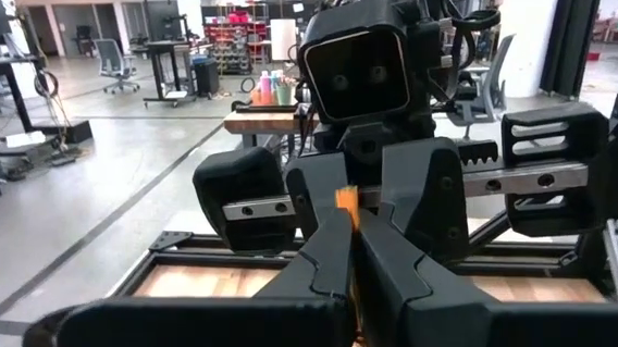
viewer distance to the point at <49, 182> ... 310cm.
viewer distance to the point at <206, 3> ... 496cm.
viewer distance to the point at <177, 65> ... 514cm.
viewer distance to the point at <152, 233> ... 228cm.
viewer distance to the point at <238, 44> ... 512cm.
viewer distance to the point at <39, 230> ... 238cm.
